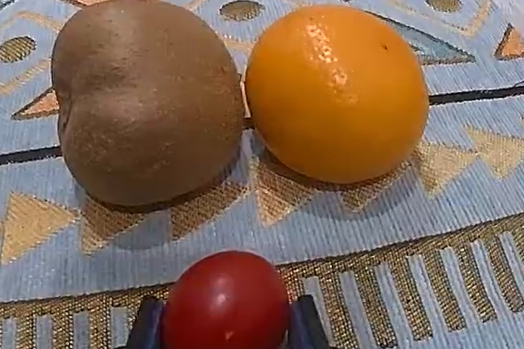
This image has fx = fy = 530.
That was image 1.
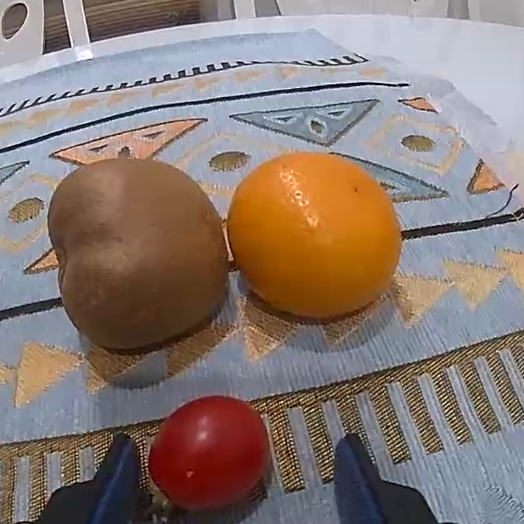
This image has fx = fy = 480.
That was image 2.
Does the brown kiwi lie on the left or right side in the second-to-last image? left
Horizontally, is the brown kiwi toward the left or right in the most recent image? left
